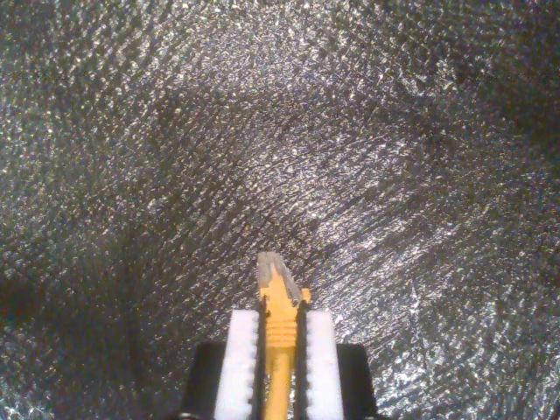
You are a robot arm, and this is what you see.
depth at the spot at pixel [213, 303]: 0.324 meters
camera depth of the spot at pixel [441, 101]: 0.327 meters
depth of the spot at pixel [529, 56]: 0.328 meters
